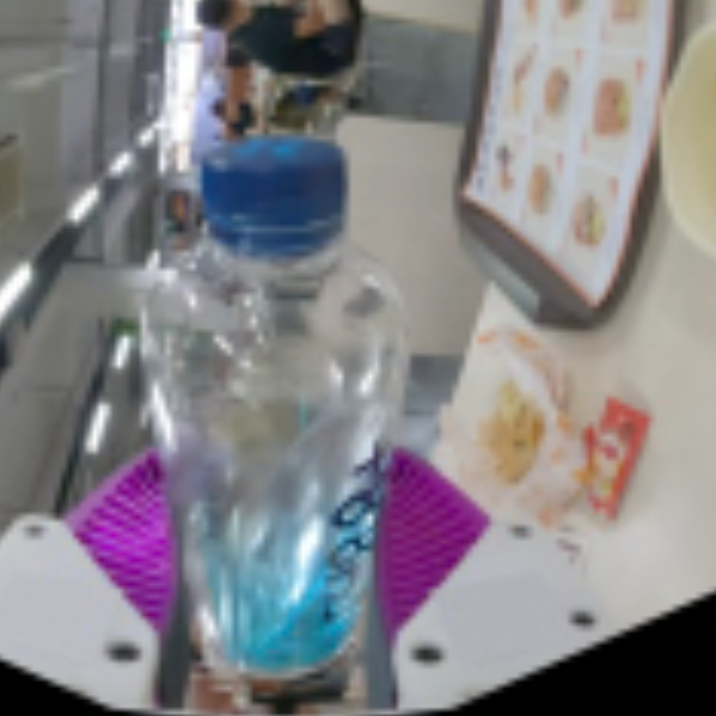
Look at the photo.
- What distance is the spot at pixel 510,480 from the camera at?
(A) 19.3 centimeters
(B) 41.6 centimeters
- (B)
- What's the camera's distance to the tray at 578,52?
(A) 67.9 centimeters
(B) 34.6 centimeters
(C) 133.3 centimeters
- (B)
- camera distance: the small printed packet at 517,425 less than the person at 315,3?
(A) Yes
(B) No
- (A)
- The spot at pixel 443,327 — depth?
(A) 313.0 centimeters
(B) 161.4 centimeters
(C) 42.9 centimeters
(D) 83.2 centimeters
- (D)
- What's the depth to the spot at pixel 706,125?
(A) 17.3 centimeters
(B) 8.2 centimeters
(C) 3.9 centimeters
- (A)
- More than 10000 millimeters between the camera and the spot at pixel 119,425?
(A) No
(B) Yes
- (A)
